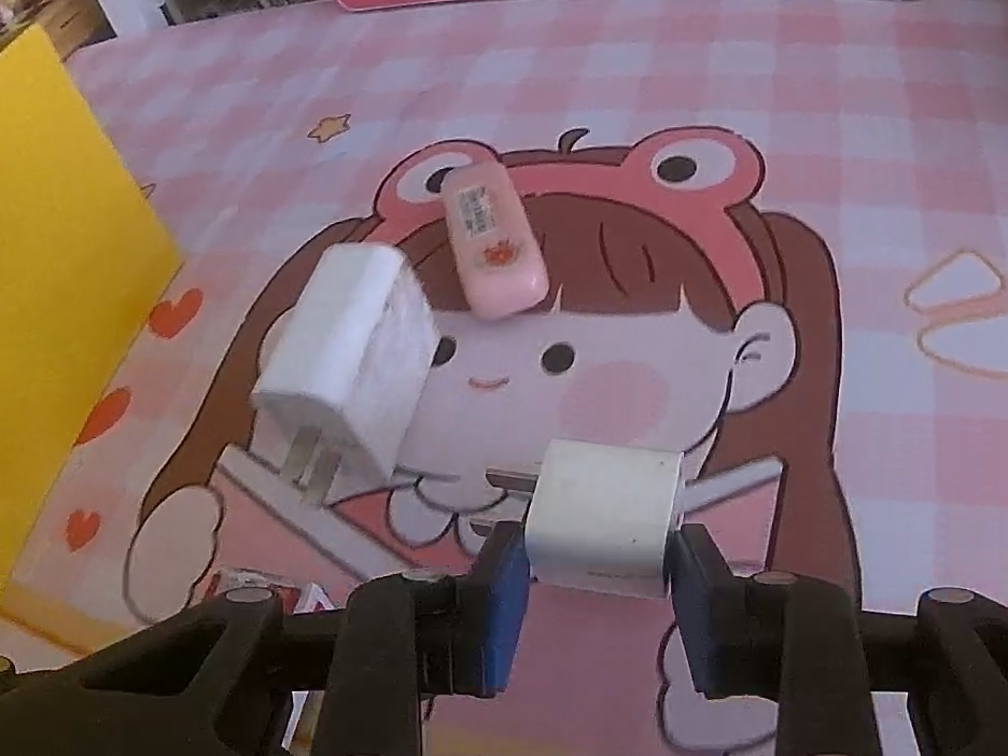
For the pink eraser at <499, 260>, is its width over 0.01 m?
yes
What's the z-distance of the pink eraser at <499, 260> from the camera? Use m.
0.231 m
